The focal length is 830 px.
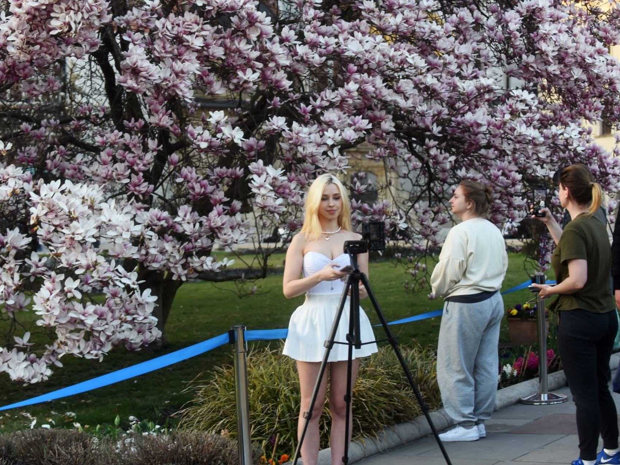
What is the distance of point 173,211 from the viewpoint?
8.75 meters

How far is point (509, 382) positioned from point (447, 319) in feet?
7.08

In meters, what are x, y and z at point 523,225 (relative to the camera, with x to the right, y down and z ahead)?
(2.90, -0.10, 11.26)

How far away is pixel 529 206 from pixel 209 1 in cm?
433

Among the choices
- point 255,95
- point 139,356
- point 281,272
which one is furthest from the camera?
point 281,272

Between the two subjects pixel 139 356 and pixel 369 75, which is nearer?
pixel 369 75

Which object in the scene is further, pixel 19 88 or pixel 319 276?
pixel 19 88

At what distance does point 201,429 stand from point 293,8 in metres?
5.18

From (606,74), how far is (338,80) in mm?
3024

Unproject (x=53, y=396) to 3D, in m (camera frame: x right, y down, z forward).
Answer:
(-1.45, 0.93, 4.66)

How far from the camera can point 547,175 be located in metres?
9.21

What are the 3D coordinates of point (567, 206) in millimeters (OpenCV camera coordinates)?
(1638, -164, 5283)

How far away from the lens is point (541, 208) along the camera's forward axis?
5.63 m

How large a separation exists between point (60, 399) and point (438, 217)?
4.61 m

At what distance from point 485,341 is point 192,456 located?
2508 mm

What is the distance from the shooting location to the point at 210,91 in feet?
24.1

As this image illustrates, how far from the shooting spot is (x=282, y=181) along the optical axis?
705 centimetres

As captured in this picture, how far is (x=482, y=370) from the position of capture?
6.41 meters

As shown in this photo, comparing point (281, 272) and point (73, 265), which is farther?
point (281, 272)

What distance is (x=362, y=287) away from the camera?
511 centimetres

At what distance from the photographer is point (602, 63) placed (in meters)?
9.15

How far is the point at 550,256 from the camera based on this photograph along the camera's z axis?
10023 millimetres

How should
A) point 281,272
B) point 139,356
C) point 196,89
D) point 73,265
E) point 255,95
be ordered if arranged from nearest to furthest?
point 73,265, point 196,89, point 255,95, point 139,356, point 281,272
